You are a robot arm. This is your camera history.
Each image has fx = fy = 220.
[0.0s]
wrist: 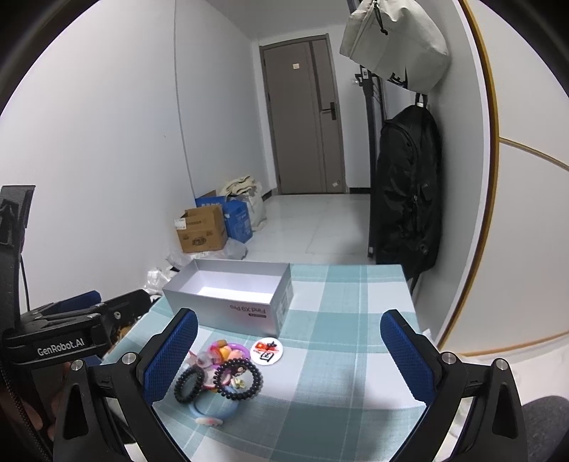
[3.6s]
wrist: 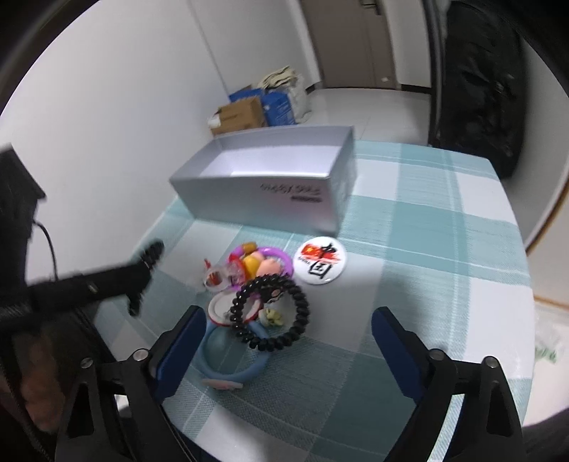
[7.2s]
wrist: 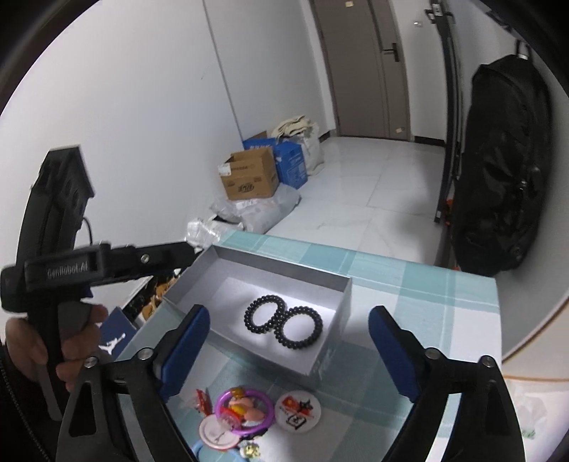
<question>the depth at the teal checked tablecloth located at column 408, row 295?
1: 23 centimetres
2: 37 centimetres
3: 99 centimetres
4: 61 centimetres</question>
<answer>1</answer>
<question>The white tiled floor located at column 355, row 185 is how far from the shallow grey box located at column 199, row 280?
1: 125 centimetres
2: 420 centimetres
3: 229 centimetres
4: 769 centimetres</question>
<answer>1</answer>
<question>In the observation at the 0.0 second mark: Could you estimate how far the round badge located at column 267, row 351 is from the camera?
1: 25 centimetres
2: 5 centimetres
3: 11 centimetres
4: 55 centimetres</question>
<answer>1</answer>
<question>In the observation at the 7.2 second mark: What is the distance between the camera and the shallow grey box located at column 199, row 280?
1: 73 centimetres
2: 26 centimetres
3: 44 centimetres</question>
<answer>2</answer>
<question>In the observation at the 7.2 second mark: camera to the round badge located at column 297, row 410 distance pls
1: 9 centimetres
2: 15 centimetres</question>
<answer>2</answer>
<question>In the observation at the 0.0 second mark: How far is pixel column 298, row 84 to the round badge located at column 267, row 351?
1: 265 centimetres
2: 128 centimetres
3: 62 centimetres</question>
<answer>1</answer>
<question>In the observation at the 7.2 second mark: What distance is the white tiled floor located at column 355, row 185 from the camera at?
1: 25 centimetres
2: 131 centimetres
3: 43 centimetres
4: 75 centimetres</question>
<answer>2</answer>
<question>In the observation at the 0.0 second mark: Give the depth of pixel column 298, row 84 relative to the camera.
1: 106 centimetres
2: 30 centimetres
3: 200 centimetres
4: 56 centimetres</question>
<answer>3</answer>
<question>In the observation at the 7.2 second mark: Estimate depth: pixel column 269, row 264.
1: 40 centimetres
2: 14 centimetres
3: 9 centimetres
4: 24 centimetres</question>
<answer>4</answer>
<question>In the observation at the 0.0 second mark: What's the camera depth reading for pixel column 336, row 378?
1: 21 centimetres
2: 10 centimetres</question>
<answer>1</answer>
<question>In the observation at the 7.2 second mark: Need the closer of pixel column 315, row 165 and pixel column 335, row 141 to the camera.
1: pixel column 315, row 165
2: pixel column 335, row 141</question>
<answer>1</answer>
